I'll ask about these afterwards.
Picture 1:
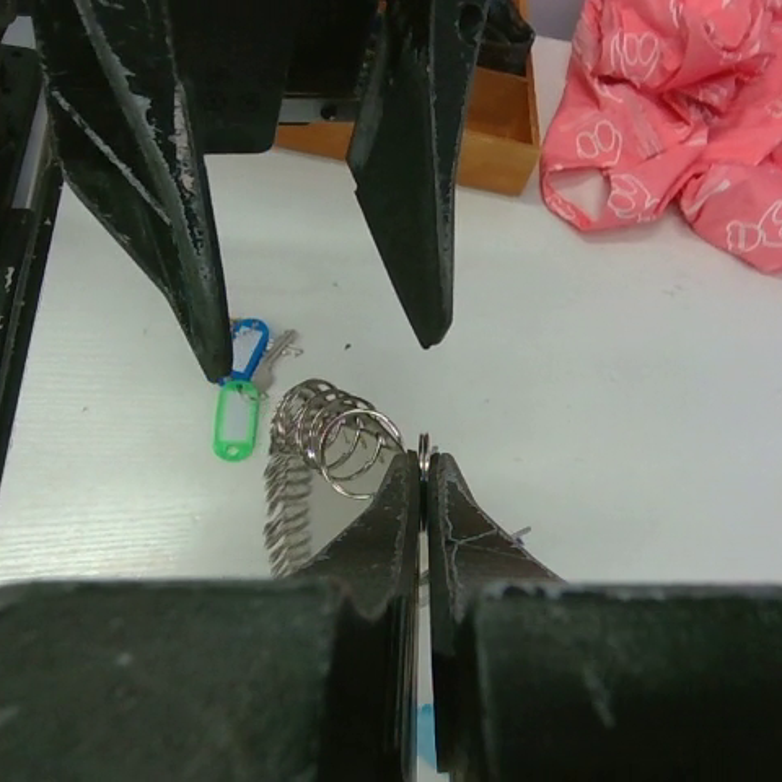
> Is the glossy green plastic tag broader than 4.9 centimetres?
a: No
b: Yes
a
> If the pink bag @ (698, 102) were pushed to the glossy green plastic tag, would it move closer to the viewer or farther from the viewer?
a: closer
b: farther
a
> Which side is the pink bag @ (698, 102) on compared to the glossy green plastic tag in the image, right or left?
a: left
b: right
b
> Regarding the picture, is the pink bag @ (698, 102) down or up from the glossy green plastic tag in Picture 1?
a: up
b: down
a
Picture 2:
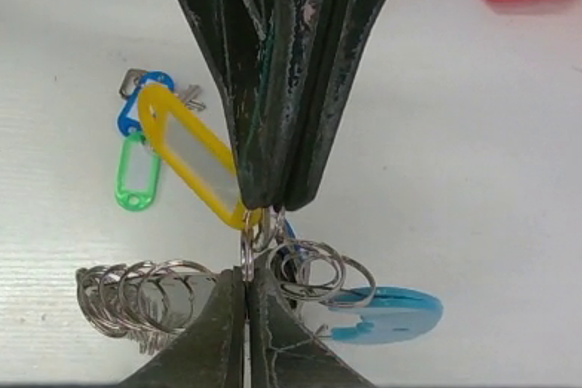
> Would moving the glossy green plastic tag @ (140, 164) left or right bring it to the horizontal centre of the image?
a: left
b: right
b
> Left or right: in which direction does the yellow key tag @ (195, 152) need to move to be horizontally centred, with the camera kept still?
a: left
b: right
b
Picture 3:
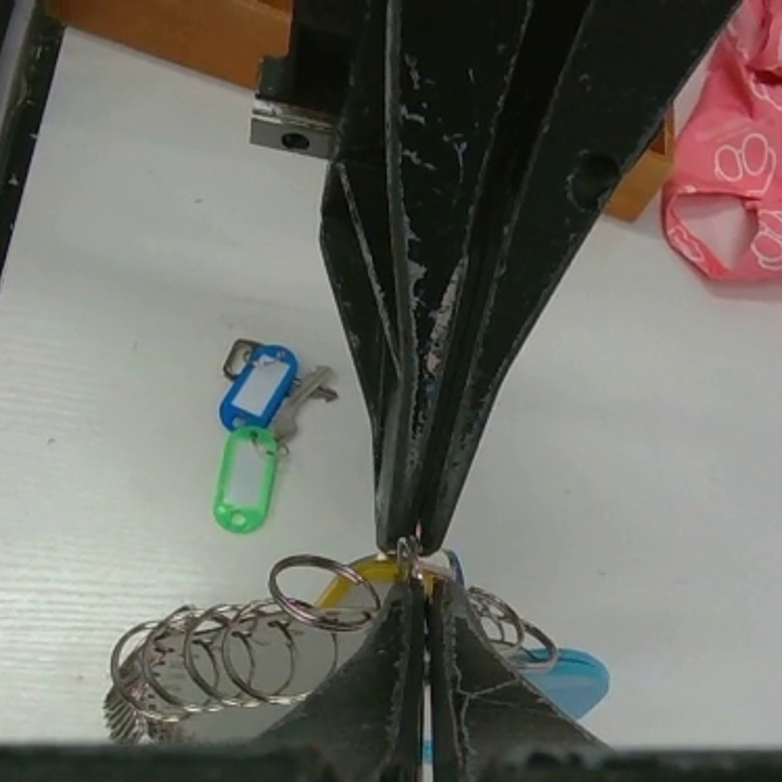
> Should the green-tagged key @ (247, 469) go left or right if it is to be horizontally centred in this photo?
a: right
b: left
a
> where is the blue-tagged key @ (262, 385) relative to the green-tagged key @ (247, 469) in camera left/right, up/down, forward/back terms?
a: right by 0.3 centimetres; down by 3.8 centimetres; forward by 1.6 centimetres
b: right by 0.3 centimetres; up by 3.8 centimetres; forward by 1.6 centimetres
b
